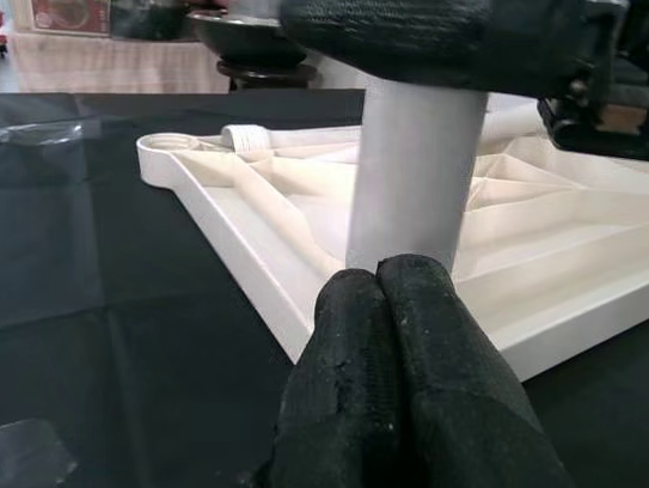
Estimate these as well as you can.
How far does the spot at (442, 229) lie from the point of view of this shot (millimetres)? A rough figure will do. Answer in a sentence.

It's about 123 mm away.

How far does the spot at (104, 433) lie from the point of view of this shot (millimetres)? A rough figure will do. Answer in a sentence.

It's about 191 mm away.

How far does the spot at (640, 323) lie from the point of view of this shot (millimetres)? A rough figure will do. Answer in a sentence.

It's about 272 mm away.

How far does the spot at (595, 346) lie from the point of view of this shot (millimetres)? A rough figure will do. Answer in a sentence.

It's about 251 mm away.

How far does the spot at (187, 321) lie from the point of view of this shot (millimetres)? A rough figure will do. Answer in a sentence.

It's about 255 mm away.

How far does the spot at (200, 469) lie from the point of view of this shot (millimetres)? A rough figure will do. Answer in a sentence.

It's about 180 mm away.

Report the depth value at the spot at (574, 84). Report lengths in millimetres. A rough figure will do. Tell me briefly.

Maybe 100 mm.

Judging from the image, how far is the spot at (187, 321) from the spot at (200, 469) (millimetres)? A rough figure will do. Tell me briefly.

Close to 89 mm.

